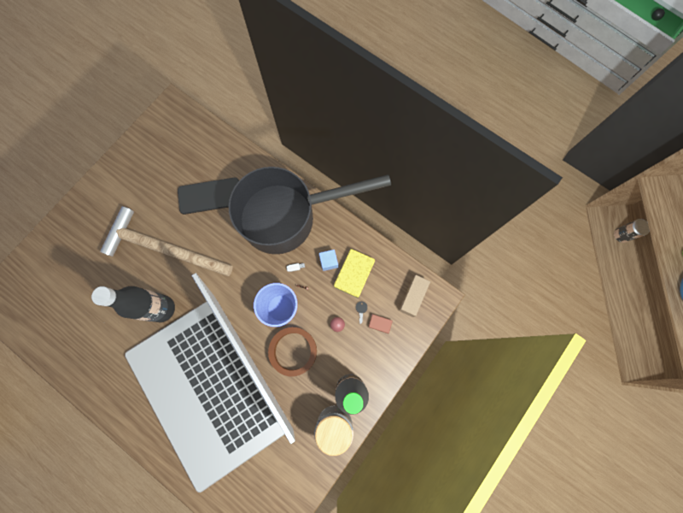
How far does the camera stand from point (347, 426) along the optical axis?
731mm

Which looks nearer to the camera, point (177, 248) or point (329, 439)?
point (329, 439)

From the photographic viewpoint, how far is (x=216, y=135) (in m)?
0.990

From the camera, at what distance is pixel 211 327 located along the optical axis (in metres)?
0.882

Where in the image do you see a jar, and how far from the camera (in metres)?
(334, 431), 0.729 metres

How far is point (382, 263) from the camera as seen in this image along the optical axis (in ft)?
3.028

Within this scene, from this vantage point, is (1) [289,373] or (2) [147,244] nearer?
(1) [289,373]

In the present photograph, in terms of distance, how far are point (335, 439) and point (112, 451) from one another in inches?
48.87

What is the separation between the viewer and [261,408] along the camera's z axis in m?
0.846

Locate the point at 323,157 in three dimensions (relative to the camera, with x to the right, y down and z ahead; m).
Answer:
(-0.071, -0.383, 1.613)

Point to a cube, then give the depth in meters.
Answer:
(329,260), 0.890 meters

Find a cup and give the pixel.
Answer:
(275,304)

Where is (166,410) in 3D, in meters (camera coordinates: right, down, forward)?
(-0.358, 0.314, 0.846)

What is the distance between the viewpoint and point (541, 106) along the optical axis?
184.3 cm

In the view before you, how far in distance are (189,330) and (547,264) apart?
4.664 feet

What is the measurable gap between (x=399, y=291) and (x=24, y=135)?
1871 mm

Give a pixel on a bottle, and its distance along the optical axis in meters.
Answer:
[352,396], 0.643 meters

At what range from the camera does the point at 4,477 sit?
152.5 centimetres

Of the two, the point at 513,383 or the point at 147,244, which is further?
the point at 147,244

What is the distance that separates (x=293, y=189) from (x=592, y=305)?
53.56 inches

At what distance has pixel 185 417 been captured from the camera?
0.843m
